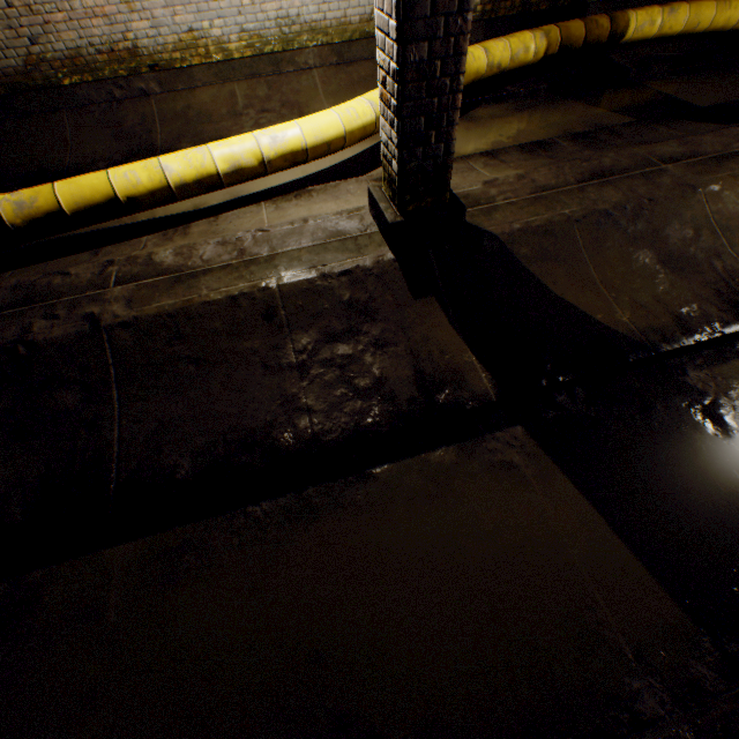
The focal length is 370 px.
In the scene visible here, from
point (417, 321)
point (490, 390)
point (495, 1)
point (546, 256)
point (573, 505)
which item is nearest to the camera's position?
point (573, 505)

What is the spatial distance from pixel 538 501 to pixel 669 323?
1786 mm

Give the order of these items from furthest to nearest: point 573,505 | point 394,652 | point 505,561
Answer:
1. point 573,505
2. point 505,561
3. point 394,652

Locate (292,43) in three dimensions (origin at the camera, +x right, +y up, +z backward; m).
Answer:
(-1.19, 5.06, -5.73)

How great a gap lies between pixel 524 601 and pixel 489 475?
0.68m

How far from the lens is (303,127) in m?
3.98

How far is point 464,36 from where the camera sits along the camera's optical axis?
210 cm

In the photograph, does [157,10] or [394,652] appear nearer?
[394,652]

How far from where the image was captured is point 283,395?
259 centimetres

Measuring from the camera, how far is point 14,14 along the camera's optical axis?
476 cm

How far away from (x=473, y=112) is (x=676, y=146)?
3.00 m

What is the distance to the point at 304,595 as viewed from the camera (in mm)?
2002

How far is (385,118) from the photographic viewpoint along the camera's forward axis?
8.46 feet

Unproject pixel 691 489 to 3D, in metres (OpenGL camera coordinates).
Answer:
(1.92, -0.71, -2.21)

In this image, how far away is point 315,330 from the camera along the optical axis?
278cm

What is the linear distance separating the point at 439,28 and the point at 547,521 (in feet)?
9.33

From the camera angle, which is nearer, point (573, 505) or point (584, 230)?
point (573, 505)

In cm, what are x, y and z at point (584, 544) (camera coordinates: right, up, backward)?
(120, -98, -206)

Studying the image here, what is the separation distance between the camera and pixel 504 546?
6.83 feet

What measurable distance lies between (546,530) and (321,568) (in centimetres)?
130

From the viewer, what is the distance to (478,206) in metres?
3.28

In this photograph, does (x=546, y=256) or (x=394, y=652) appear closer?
(x=394, y=652)

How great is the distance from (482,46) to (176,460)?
6.56 metres
